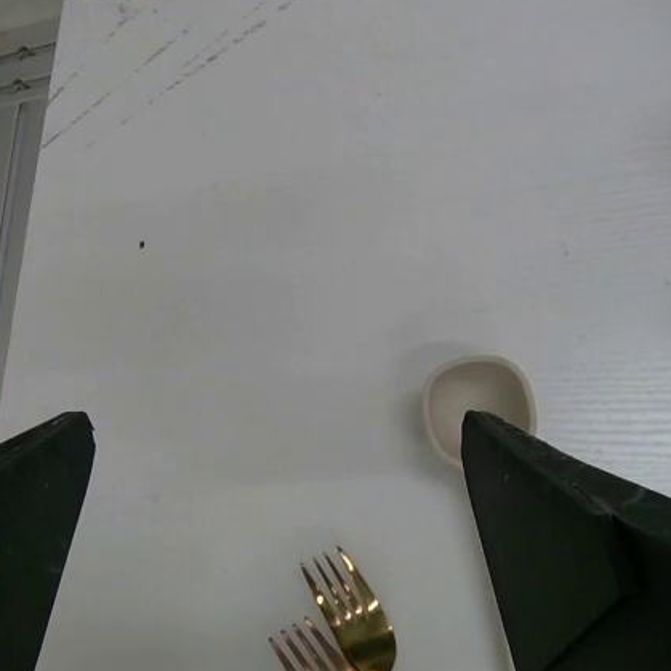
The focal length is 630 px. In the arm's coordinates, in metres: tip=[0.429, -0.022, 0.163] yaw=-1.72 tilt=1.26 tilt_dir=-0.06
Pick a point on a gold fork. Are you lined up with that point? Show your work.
Gold fork: pixel (353, 612)
Where the gripper would land, going straight down: (368, 505)
Gap right in the picture: about -0.008 m
Gap up in the picture: about -0.045 m
Picture right, in the arm's axes = (cos(yaw), sin(yaw)) = (cos(-1.72), sin(-1.72)) = (-0.149, -0.989)
Picture up, in the arm's axes = (-sin(yaw), cos(yaw)) = (0.989, -0.149)
Move = gap right * picture right + gap up * picture up = -0.008 * (-0.149, -0.989) + (-0.045) * (0.989, -0.149) = (-0.043, 0.015) m
Target = tip + move = (0.429, -0.022) + (-0.043, 0.015) = (0.386, -0.007) m
Distance to move = sqrt((-0.043)^2 + 0.015^2) = 0.046 m
Lined up (within 0.02 m)? 0.046 >= 0.02, so no
